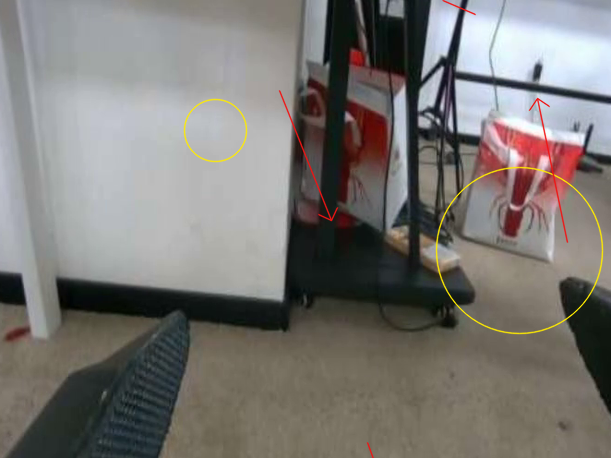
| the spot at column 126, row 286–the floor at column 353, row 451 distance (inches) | 20.0 |
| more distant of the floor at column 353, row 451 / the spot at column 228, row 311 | spot at column 228, row 311 |
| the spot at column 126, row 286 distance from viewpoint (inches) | 35.3 |
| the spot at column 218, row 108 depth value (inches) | 31.9 |
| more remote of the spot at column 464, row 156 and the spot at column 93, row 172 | spot at column 464, row 156 |
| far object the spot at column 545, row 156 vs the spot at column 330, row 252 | spot at column 545, row 156 |
